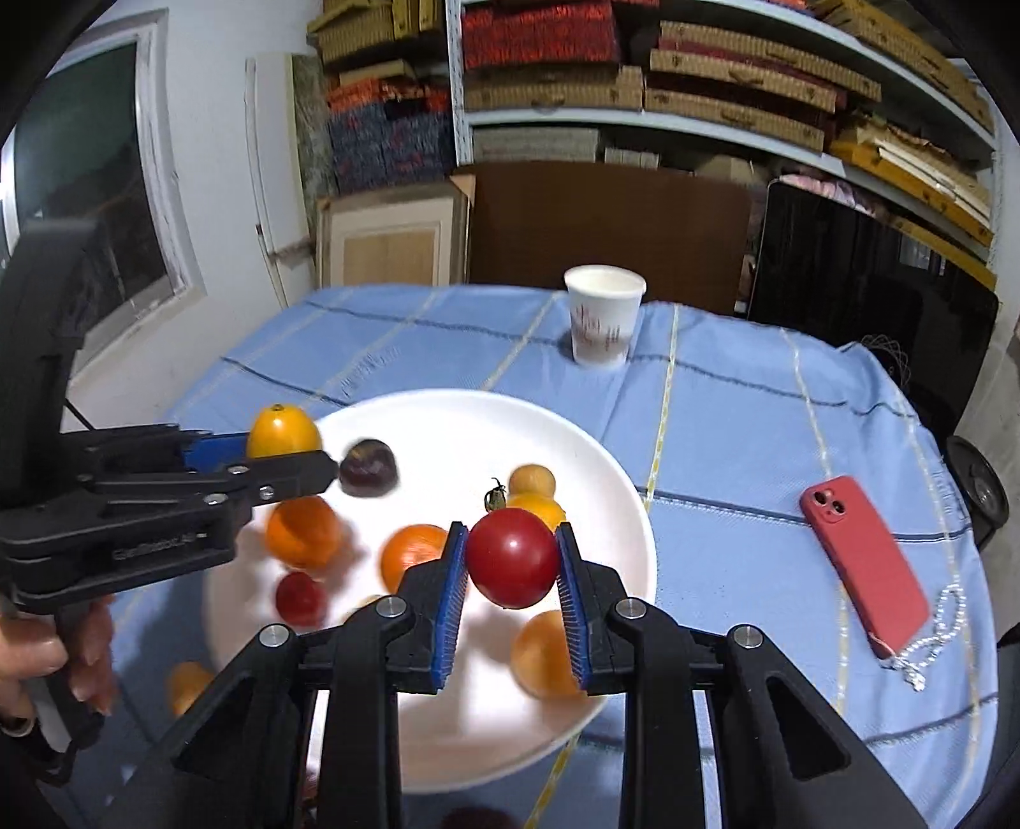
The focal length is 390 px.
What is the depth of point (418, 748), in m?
0.129
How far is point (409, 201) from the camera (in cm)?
109.0
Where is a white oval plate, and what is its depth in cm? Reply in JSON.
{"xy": [483, 729], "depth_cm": 13.9}
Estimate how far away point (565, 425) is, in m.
0.256
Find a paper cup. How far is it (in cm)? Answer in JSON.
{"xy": [604, 294], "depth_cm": 30.4}
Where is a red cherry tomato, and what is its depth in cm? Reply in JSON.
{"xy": [511, 551], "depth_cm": 10.6}
